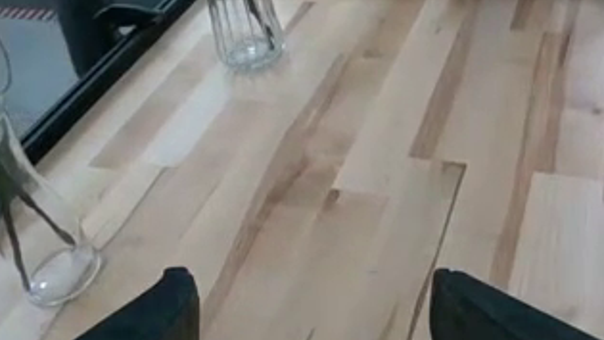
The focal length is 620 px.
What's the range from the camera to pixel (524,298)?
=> 359 mm
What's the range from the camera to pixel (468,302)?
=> 91 mm
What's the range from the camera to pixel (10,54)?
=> 2748 mm
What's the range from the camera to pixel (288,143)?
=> 505 mm
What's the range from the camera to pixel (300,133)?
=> 512 mm
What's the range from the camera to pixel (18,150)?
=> 367 mm
